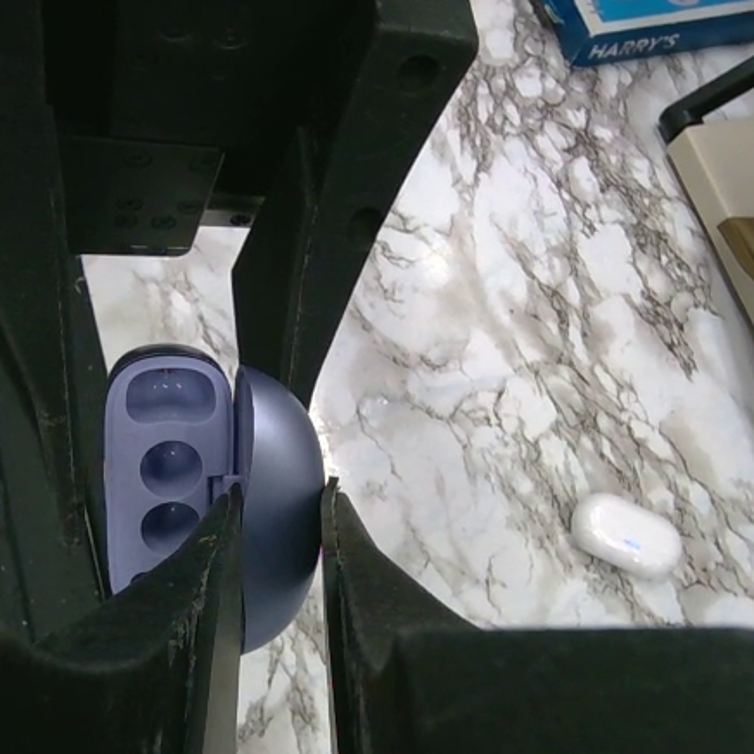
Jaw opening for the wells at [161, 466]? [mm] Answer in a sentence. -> A grasp on the wells at [161, 466] requires a jaw opening of about 13 millimetres.
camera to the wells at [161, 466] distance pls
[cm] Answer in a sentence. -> The z-distance from the camera to the wells at [161, 466] is 14.9 centimetres.
